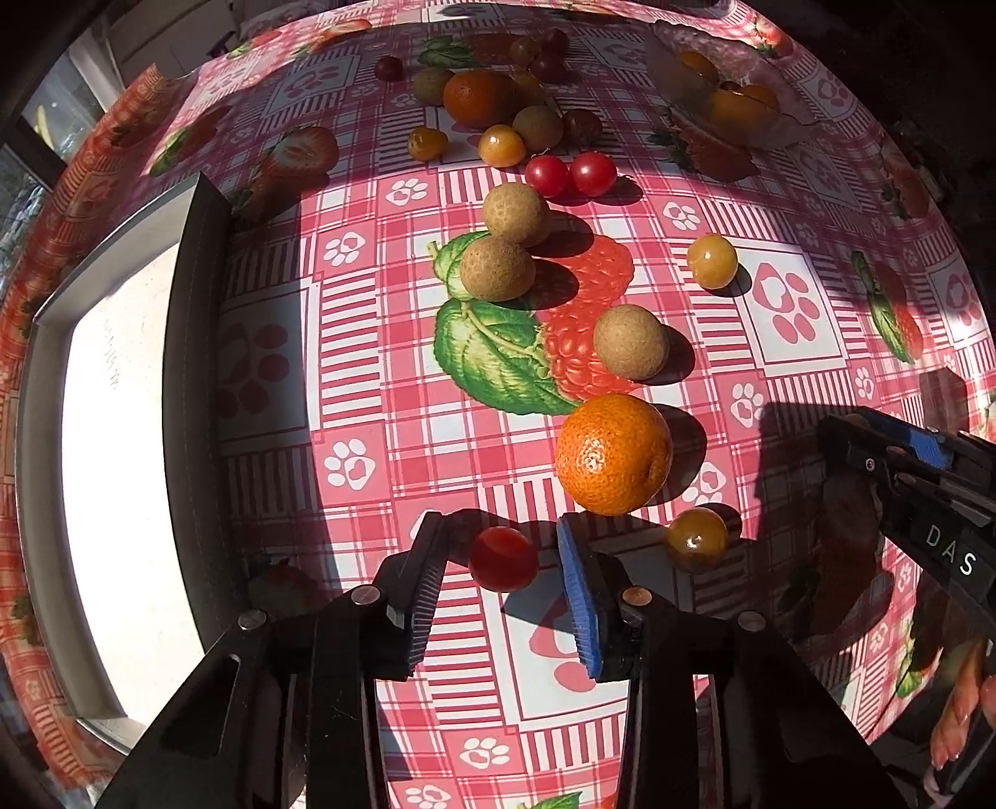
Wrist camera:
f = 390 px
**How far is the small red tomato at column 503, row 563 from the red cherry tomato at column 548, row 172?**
roughly 153 mm

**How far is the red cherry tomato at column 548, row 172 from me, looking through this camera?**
roughly 139 mm

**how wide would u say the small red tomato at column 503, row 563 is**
roughly 21 mm

